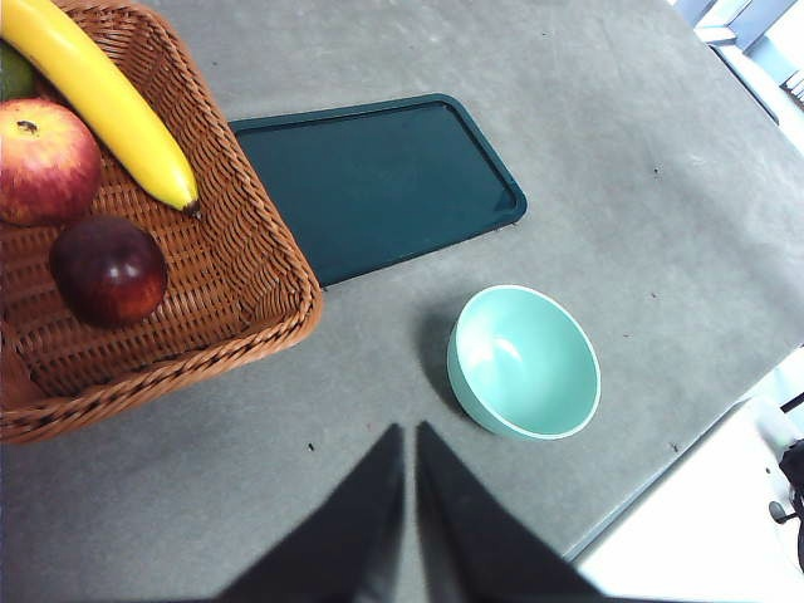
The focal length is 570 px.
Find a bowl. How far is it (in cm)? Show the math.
Location: (523, 363)
Edge pixels: (446, 362), (598, 362)
Size in pixels = 598 − 446 = 152 px
Actual size ≈ 11.9 cm
Depth = focal length × actual size / size in pixels = 570 × 11.9 / 152 = 44.6 cm
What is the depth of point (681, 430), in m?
0.52
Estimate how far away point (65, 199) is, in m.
0.34
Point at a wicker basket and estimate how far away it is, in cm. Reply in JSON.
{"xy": [256, 309], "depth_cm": 38.8}
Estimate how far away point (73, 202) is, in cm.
34.8
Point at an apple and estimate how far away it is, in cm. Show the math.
Location: (45, 161)
Edge pixels: (51, 101), (51, 224)
Size in pixels = 224 − 101 = 123 px
Actual size ≈ 7.3 cm
Depth = focal length × actual size / size in pixels = 570 × 7.3 / 123 = 33.8 cm
